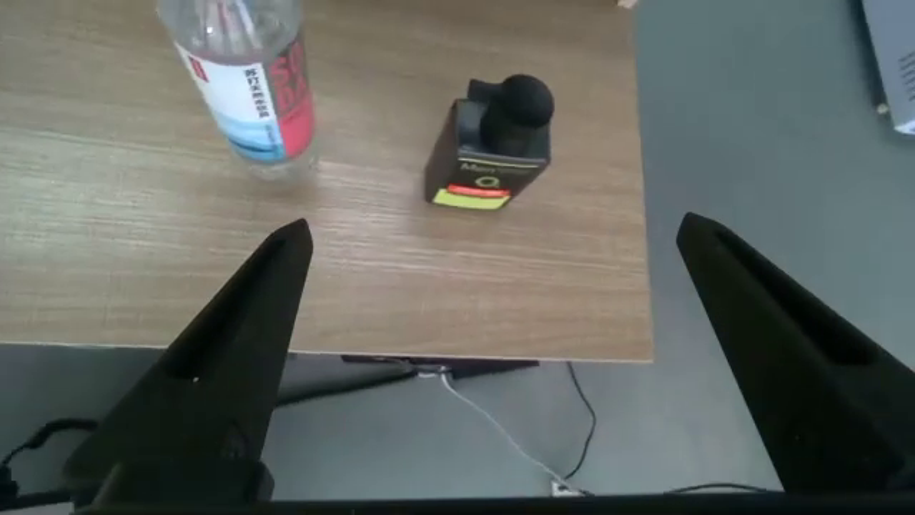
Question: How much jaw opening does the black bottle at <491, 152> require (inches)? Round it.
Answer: approximately 3 inches

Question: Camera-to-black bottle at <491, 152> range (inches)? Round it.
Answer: approximately 11 inches

